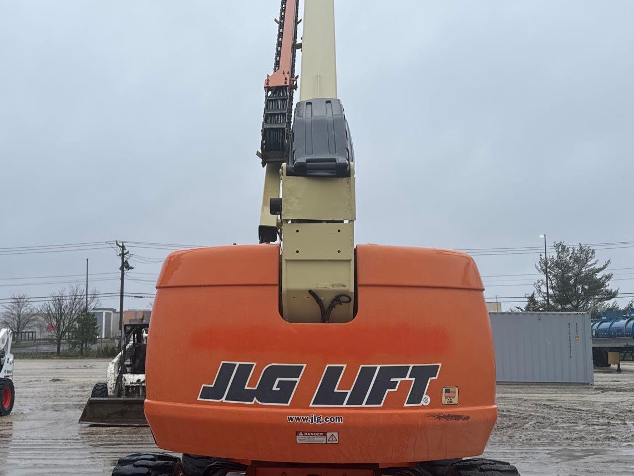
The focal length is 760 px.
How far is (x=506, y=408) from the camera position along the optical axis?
1855 cm

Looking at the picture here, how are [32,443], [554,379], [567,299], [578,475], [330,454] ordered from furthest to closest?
1. [567,299]
2. [554,379]
3. [32,443]
4. [578,475]
5. [330,454]

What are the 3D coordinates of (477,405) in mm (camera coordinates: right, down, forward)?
(813, 850, 3872)

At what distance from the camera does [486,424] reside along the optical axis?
3.90 meters

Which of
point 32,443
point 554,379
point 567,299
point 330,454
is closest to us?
point 330,454

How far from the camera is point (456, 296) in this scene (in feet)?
13.0

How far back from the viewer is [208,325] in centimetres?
386

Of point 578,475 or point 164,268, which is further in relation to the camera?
point 578,475

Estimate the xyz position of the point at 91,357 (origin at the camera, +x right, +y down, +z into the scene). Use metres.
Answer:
(-15.57, 8.24, 51.56)

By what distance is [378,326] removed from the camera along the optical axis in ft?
12.4

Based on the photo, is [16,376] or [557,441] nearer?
[557,441]

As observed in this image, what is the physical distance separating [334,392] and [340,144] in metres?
1.30

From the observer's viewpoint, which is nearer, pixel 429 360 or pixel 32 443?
pixel 429 360

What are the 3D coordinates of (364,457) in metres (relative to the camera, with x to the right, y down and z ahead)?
(0.23, 1.08, 3.73)

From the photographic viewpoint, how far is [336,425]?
12.1ft

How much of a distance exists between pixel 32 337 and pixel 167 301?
73634mm

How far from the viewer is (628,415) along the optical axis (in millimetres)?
17376

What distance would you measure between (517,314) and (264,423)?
25994mm

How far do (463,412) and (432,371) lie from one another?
26 cm

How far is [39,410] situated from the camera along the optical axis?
17.7m

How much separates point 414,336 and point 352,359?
331 millimetres

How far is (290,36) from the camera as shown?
10367mm

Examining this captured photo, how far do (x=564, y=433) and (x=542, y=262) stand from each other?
43617mm
